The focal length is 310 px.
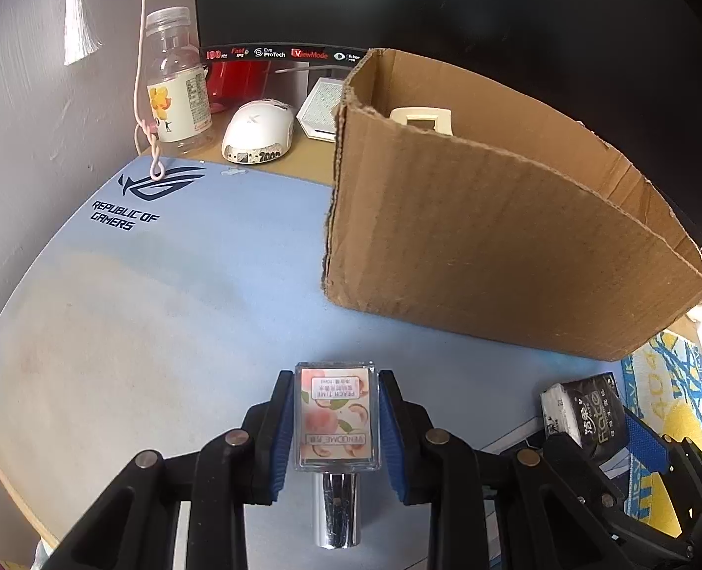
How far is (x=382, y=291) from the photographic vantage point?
0.457 feet

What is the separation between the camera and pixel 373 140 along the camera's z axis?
0.275ft

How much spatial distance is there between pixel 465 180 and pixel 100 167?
345 mm

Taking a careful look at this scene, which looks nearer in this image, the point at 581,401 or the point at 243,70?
the point at 581,401

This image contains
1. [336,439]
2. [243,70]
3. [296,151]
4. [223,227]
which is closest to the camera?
[336,439]

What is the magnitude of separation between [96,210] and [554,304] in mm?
326

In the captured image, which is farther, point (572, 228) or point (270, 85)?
point (270, 85)

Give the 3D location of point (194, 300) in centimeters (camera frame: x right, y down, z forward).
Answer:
(-8.6, 0.8, 15.2)

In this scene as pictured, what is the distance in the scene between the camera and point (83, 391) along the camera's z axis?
4.23 inches

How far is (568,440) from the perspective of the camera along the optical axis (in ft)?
0.326

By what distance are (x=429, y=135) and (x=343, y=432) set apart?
4.21 inches

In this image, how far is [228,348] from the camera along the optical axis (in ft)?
0.457

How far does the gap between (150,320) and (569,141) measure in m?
0.323

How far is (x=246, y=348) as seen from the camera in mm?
141

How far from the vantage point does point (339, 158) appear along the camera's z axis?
95mm

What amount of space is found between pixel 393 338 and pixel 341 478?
0.077 metres

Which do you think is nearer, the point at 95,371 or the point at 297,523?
the point at 297,523

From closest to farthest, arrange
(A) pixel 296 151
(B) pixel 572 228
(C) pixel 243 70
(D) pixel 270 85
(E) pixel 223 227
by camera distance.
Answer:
(B) pixel 572 228 < (E) pixel 223 227 < (A) pixel 296 151 < (C) pixel 243 70 < (D) pixel 270 85

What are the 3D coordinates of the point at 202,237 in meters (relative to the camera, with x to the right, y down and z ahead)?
(-0.096, -0.032, 0.181)

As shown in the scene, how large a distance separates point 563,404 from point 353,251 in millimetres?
124

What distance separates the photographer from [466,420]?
5.21 inches

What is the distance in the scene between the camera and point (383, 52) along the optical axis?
0.167m

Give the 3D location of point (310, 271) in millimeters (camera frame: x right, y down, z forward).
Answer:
(-23, -8, 175)
